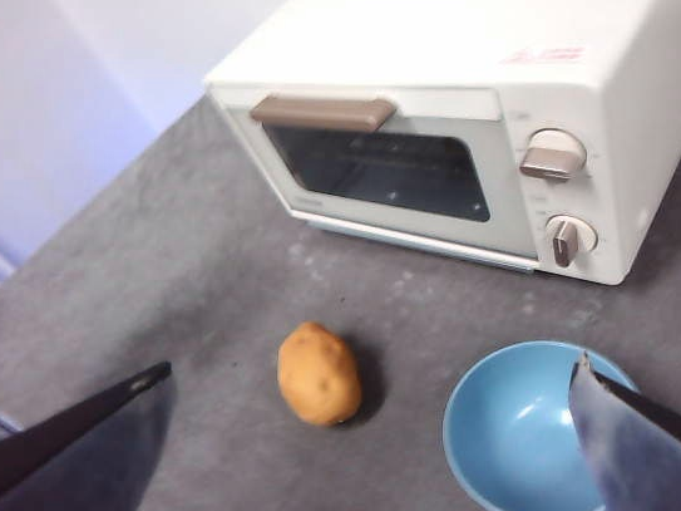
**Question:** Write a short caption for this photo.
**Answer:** A robot gripper reaches over a grey surface with a potato, a blue bowl and a white toaster oven.

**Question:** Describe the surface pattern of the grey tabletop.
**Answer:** The grey surface looks mottled, with some pale smudges and small dark specks.

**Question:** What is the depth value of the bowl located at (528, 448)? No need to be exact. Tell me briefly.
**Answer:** That's 15 inches.

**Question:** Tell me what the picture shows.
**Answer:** A white toaster oven with a brown handle and two knobs sits on a grey surface behind a brownish-orange potato and a shiny blue bowl, with dark gripper fingers at the left and right edges.

